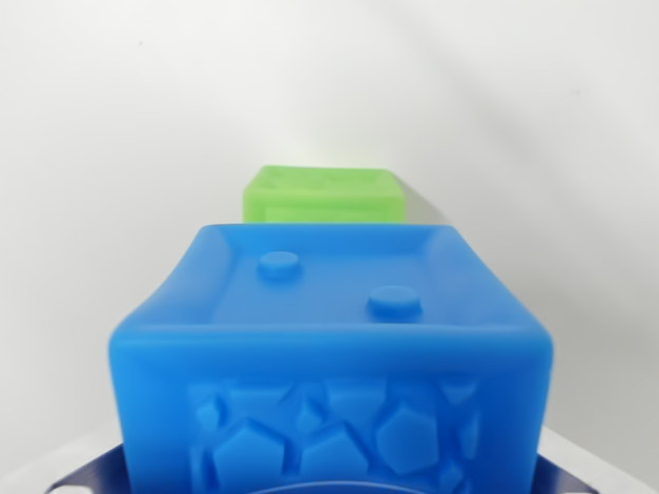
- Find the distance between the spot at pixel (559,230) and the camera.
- 22.9 centimeters.
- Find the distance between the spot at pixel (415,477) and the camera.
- 7.4 centimeters.
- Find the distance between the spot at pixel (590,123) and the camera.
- 21.6 centimeters.
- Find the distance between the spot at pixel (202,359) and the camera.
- 6.8 centimeters.
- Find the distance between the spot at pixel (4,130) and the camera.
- 22.0 centimeters.
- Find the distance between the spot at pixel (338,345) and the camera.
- 6.7 centimeters.
